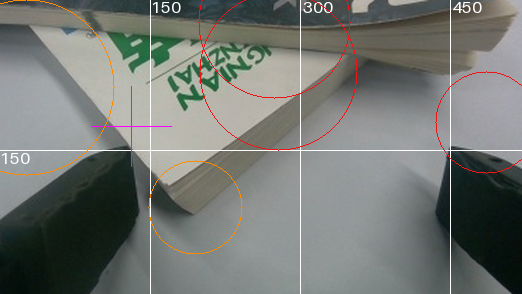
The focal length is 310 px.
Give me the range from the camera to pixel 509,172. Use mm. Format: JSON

{"estimate_mm": 67}

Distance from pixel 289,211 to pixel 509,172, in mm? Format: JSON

{"estimate_mm": 56}

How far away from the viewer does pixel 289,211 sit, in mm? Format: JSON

{"estimate_mm": 96}

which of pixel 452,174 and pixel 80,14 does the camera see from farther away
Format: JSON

{"estimate": "pixel 80,14"}

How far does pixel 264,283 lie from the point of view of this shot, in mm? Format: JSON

{"estimate_mm": 87}

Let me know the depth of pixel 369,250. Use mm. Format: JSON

{"estimate_mm": 91}

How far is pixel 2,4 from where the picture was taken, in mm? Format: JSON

{"estimate_mm": 99}

